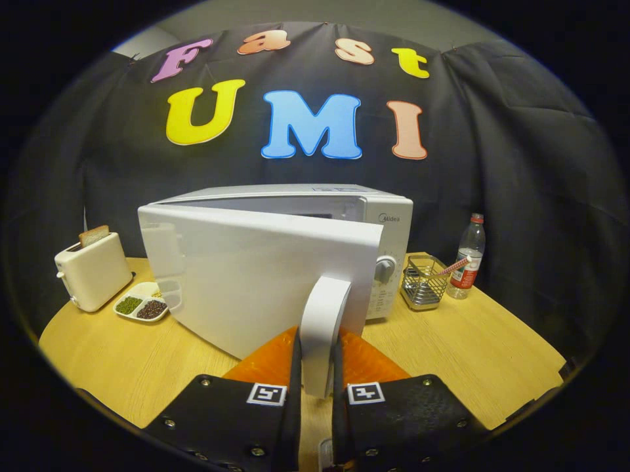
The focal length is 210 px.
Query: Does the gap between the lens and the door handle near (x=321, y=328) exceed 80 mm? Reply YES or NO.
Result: YES.
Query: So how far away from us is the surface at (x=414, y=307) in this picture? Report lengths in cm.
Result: Approx. 36.5 cm.
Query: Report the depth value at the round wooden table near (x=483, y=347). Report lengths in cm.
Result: Approx. 22.6 cm.
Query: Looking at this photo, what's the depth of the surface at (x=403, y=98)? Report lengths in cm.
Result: Approx. 64.6 cm.
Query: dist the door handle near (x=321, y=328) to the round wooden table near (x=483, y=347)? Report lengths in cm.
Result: Approx. 34.1 cm.
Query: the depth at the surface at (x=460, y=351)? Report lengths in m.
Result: Approx. 0.238 m.
